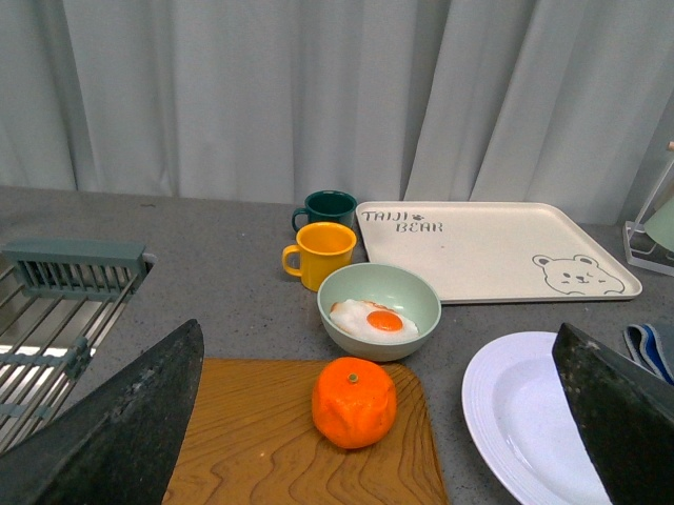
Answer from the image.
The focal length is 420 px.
How much farther forward along the gripper's axis is the wooden board seen at 254,446 than the fingertips? About 149 millimeters.
For the fingers to point straight at the wooden board seen at 254,446, how much horizontal and vertical travel is needed? 80 millimeters left, 249 millimeters down.
